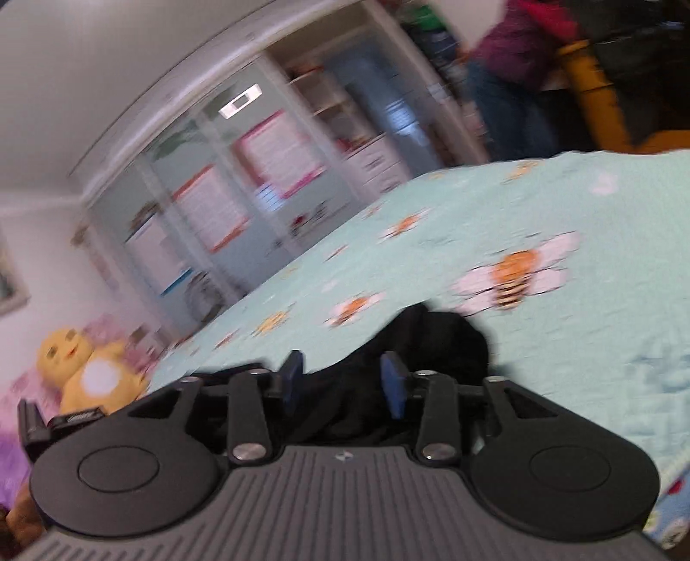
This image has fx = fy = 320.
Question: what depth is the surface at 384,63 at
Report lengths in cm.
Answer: 275

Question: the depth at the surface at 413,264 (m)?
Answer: 0.60

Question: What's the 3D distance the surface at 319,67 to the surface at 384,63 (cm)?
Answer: 80

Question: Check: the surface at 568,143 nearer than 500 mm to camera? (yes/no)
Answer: no

